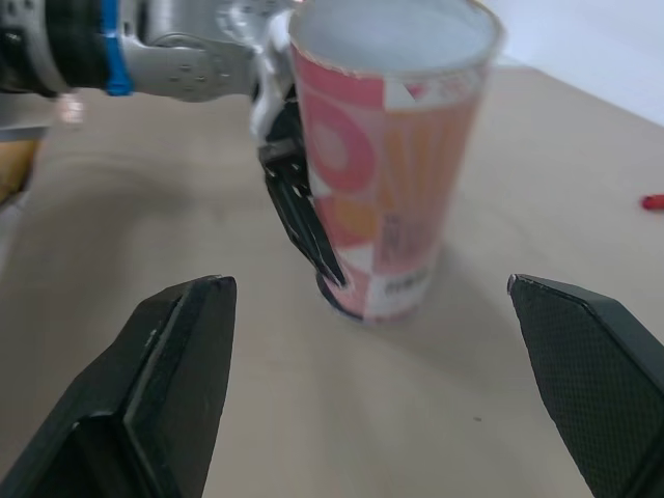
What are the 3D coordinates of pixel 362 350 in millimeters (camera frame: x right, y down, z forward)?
(17, 54, 221)

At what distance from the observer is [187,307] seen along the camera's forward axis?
0.238 ft

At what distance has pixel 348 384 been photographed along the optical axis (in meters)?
0.21

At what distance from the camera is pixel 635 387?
6.1cm

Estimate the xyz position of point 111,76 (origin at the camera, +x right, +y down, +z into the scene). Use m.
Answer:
(-0.137, -0.109, 0.252)

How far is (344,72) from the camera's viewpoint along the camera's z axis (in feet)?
0.43

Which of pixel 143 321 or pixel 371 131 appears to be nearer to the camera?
pixel 143 321

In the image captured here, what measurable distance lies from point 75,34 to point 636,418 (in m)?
0.30

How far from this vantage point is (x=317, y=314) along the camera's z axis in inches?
9.37

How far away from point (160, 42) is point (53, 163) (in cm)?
17.1

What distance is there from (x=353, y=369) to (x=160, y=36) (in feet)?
0.73

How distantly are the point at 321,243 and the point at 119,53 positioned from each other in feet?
0.56

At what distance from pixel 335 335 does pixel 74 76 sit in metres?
0.23

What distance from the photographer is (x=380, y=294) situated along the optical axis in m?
0.22

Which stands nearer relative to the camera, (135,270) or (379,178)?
(379,178)

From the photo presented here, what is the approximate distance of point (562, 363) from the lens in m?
0.08

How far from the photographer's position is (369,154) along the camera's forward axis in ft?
0.51

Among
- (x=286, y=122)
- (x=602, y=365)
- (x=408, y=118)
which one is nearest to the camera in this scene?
(x=602, y=365)

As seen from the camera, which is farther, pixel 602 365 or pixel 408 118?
pixel 408 118

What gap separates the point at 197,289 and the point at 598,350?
7.4 centimetres

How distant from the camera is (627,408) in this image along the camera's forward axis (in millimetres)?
63

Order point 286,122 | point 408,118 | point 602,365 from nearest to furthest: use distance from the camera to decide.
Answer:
1. point 602,365
2. point 408,118
3. point 286,122

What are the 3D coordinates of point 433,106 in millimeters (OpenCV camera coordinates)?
(35, -49, 138)
